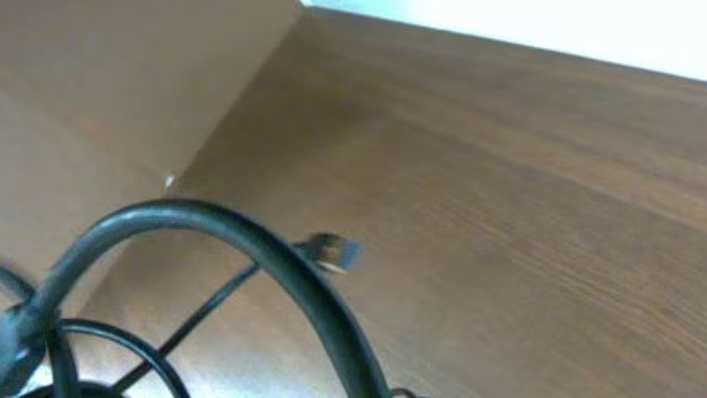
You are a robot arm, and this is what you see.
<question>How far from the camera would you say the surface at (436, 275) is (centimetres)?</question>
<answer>56.9 cm</answer>
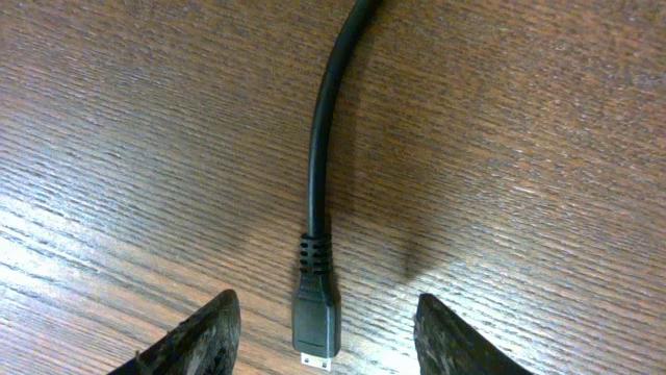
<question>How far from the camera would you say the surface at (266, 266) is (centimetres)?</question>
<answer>11.7 cm</answer>
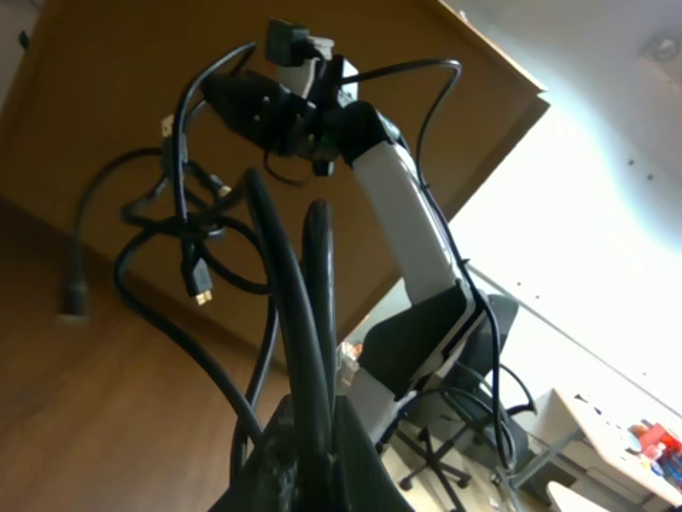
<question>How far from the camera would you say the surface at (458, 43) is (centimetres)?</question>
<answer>83.3 cm</answer>
